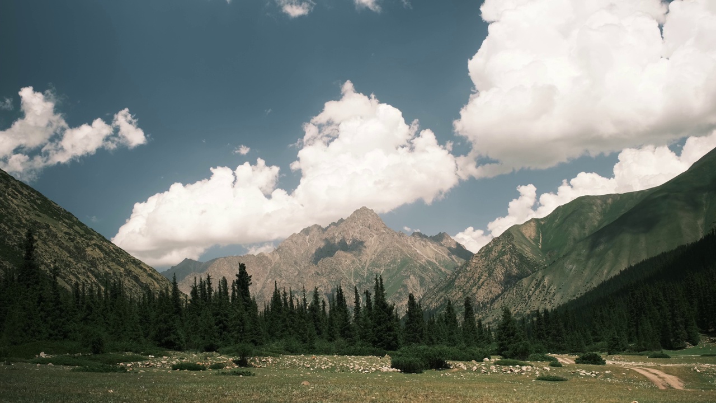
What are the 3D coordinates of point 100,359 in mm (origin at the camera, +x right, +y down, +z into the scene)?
(-28903, 17668, 46625)

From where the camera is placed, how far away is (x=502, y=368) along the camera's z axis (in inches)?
1892

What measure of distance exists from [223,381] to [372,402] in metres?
13.7

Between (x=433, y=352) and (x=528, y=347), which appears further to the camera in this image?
(x=528, y=347)

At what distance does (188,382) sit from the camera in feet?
92.5

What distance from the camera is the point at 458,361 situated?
57812 mm

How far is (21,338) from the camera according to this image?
71688 mm

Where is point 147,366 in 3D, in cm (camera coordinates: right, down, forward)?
(-2146, 1679, 4234)

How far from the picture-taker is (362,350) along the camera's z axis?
2803 inches

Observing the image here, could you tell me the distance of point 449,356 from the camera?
60.8m

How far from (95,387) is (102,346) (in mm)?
38460

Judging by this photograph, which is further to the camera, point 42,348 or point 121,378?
point 42,348

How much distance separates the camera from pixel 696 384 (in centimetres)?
3928

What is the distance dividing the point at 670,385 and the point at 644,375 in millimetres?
5694

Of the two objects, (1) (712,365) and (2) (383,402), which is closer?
(2) (383,402)

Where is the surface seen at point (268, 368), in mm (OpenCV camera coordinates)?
(-9911, 18433, 45875)

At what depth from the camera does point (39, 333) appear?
77.6m

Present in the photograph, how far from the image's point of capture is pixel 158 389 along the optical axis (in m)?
23.0

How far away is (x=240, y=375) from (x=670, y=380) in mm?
41557

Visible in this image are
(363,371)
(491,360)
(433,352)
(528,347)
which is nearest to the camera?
(363,371)

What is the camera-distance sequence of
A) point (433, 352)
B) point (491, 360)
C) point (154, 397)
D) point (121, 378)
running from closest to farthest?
point (154, 397), point (121, 378), point (433, 352), point (491, 360)

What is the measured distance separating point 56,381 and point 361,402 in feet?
62.1

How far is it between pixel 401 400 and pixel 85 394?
50.3 feet
